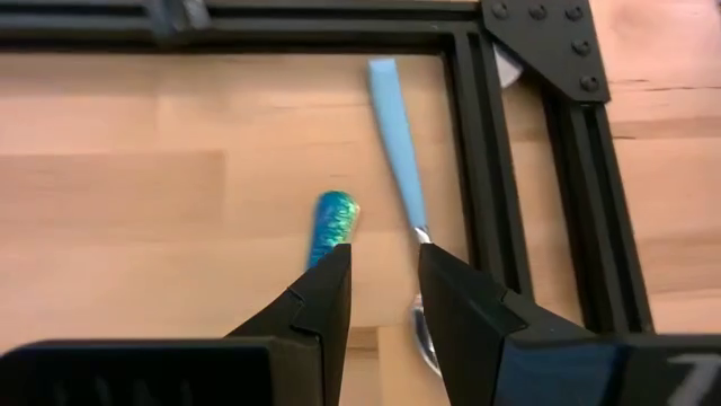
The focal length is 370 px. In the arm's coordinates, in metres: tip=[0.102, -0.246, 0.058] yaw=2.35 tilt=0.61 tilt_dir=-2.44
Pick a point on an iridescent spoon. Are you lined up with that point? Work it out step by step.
Iridescent spoon: at (332, 226)
Spot straight below the gripper: (373, 278)
Offset right in the picture: about -0.020 m
Offset up in the picture: about 0.025 m
Picture right, in the arm's axes = (cos(yaw), sin(yaw)) = (cos(2.35), sin(2.35)) = (-0.703, 0.711)
Picture up, in the arm's axes = (-sin(yaw), cos(yaw)) = (-0.711, -0.703)
Move = offset right * picture right + offset up * picture up = -0.020 * (-0.703, 0.711) + 0.025 * (-0.711, -0.703) = (-0.004, -0.032) m
Goal = tip + move = (0.102, -0.246) + (-0.004, -0.032) = (0.098, -0.278) m
Distance to move = sqrt((-0.004)^2 + (-0.032)^2) = 0.032 m
Lined up (within 0.02 m)? 0.032 >= 0.02, so no
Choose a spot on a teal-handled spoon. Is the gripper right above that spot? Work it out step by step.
Teal-handled spoon: at (397, 147)
Spot straight below the gripper: (373, 278)
Offset right in the picture: about 0.012 m
Offset up in the picture: about 0.066 m
Picture right, in the arm's axes = (cos(yaw), sin(yaw)) = (cos(2.35), sin(2.35)) = (-0.703, 0.711)
Picture up, in the arm's axes = (-sin(yaw), cos(yaw)) = (-0.711, -0.703)
Move = offset right * picture right + offset up * picture up = 0.012 * (-0.703, 0.711) + 0.066 * (-0.711, -0.703) = (-0.055, -0.038) m
Goal = tip + move = (0.102, -0.246) + (-0.055, -0.038) = (0.047, -0.284) m
Distance to move = sqrt((-0.055)^2 + (-0.038)^2) = 0.067 m
Lined up (within 0.02 m)? 0.067 >= 0.02, so no
